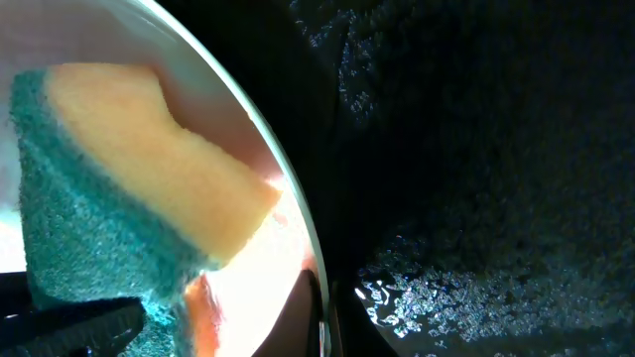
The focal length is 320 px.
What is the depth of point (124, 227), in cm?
7.2
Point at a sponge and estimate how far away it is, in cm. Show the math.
Position in the image: (130, 188)
Endpoints: (19, 144), (225, 263)
Span in the image = sqrt((225 - 19)^2 + (263 - 144)^2) = 238 px
True span ≈ 5.4 cm
Distance from the camera = focal length * true span / span in the image = 320 * 5.4 / 238 = 7.3 cm
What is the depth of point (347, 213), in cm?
9.0
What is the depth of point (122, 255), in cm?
7.5
